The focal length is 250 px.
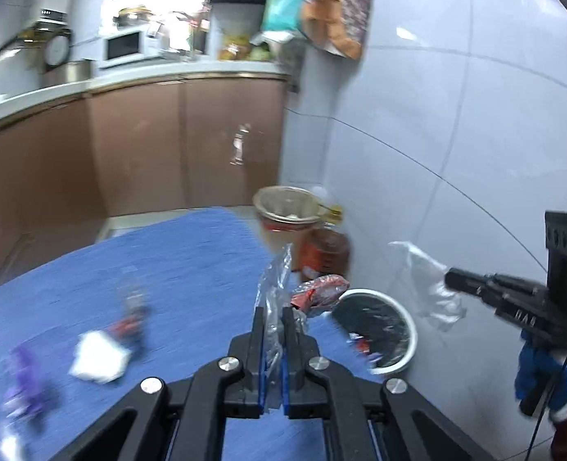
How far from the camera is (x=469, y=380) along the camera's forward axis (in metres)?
0.364

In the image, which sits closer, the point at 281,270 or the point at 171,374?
the point at 281,270

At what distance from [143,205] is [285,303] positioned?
122.2cm

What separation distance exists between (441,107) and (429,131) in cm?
6.9

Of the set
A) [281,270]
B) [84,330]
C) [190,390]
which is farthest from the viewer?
[84,330]

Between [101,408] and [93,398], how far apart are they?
0.054 ft

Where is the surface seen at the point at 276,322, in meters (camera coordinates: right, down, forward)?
(-0.003, 0.042, 0.110)

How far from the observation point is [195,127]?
0.985 m

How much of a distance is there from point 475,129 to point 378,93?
36.1cm

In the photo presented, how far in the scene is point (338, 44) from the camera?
0.661 meters

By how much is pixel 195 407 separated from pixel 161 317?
26.9cm

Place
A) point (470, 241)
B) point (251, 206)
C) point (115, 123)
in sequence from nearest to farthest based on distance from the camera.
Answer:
point (470, 241)
point (115, 123)
point (251, 206)

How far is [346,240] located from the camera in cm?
88.8

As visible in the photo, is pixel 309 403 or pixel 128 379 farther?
pixel 128 379

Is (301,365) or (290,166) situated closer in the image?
(301,365)

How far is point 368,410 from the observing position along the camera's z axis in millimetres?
61

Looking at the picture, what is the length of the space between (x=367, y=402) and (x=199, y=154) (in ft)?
3.778

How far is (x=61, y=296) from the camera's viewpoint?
0.866 ft

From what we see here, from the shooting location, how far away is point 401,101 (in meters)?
0.554

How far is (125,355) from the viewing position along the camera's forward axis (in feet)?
0.709

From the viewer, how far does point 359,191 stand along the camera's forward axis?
81.6 cm

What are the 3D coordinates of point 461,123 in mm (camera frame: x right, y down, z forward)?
(368, -229, 389)

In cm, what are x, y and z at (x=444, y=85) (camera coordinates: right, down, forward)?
(35.8, -32.9, 40.5)
